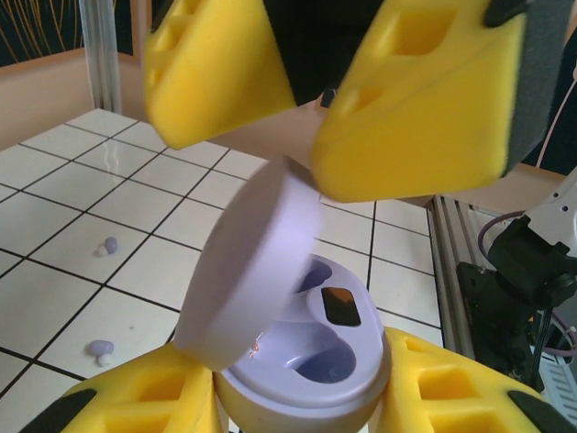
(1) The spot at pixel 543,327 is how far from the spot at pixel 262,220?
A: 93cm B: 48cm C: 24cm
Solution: B
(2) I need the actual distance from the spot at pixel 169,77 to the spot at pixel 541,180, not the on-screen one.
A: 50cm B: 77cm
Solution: B
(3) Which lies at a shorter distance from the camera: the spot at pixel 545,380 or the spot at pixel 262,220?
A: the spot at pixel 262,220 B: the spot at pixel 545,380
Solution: A
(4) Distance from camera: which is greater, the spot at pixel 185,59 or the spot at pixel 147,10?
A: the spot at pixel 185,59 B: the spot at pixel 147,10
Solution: B
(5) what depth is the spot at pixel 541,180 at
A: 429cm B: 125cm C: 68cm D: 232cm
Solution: C
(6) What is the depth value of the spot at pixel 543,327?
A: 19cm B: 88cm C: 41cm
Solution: C
